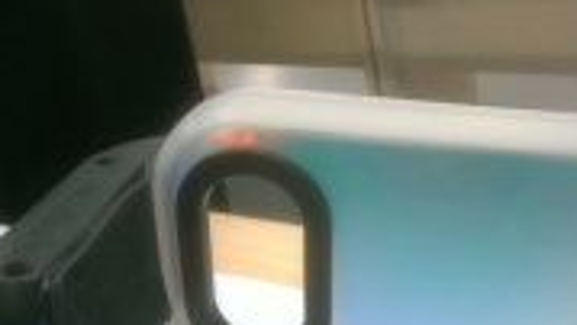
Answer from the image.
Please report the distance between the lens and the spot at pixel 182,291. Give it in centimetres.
8.9 centimetres
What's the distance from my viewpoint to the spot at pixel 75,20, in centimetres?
152.0 centimetres
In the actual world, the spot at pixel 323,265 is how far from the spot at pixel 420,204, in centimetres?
1.4 centimetres
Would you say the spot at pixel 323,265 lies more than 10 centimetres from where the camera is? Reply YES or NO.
NO
